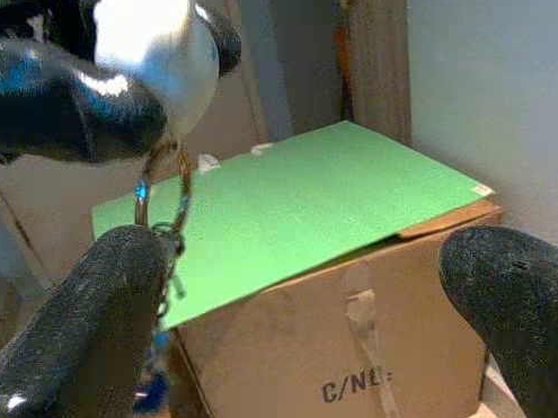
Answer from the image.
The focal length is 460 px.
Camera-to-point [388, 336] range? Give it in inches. Somewhere near 28 inches.
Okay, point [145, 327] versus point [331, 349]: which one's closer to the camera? That's point [145, 327].
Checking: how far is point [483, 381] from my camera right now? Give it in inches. Roughly 35 inches from the viewpoint.
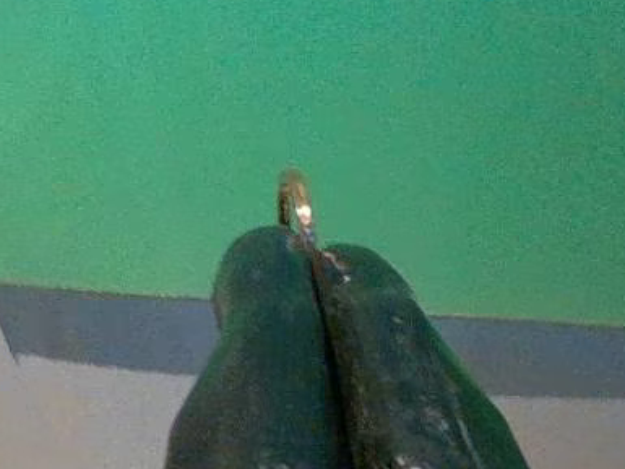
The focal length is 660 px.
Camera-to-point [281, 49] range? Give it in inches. Somewhere near 12 inches.
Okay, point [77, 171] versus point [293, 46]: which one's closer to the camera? That's point [293, 46].
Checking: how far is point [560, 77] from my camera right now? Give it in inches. Roughly 11 inches from the viewpoint.
